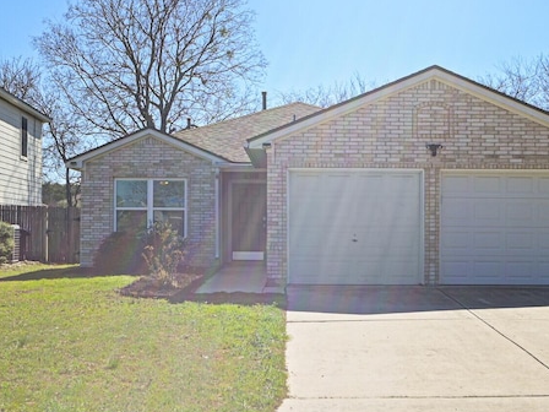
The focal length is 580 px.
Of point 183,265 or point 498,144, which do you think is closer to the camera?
point 498,144

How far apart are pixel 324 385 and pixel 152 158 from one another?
10.4 m

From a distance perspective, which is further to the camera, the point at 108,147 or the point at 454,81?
the point at 108,147

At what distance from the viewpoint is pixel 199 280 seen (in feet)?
40.6

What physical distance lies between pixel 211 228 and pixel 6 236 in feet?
19.0

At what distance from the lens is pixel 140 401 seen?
4706mm

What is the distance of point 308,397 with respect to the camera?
5.07 meters

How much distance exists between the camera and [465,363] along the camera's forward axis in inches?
239

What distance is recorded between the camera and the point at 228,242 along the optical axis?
16.0 meters

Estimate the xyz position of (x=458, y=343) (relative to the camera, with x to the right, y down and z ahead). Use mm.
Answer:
(2211, 1652, 6858)

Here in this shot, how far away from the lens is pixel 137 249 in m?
13.7

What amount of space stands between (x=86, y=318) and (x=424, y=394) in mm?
4758

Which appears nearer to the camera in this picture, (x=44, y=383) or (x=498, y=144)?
(x=44, y=383)

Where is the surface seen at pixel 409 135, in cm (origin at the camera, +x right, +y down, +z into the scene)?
(264, -137, 1114)

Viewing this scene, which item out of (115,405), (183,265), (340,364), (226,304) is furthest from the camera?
(183,265)

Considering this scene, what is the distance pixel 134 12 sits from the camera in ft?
98.3

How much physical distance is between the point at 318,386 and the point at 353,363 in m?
0.87

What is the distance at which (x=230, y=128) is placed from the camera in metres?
19.0

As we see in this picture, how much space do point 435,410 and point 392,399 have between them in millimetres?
400

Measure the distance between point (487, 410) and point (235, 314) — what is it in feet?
13.8

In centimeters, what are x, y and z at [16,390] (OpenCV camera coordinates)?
(-219, 156, 496)

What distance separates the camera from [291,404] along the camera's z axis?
4915 millimetres

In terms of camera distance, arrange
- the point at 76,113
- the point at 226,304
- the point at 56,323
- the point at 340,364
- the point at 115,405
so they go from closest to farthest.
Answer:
the point at 115,405, the point at 340,364, the point at 56,323, the point at 226,304, the point at 76,113
